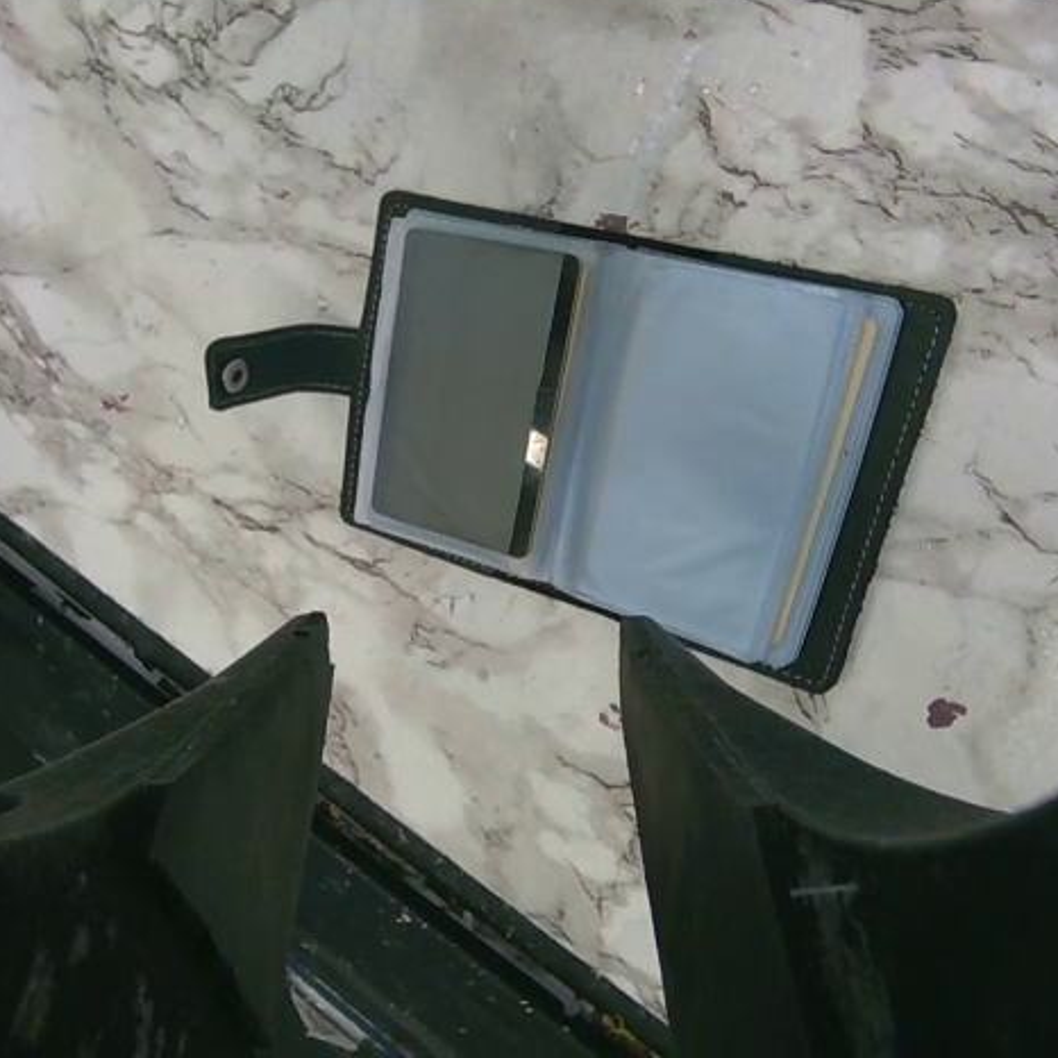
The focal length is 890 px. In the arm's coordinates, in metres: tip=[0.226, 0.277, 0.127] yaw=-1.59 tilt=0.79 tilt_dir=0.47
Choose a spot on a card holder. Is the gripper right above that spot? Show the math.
Card holder: at (618, 423)
Where the gripper would land: (649, 527)
Error right in the image ~ -0.009 m
Error up in the image ~ 0.028 m
Image right, in the arm's axes = (cos(yaw), sin(yaw)) = (cos(-1.59), sin(-1.59)) = (-0.019, -1.000)
Image up, in the arm's axes = (-sin(yaw), cos(yaw)) = (1.000, -0.019)
Move = error right * image right + error up * image up = -0.009 * (-0.019, -1.000) + 0.028 * (1.000, -0.019) = (0.028, 0.008) m
Goal = tip + move = (0.226, 0.277) + (0.028, 0.008) = (0.254, 0.285) m
Distance to move = sqrt(0.028**2 + 0.008**2) = 0.029 m
Lined up (within 0.02 m)? 0.029 >= 0.02, so no
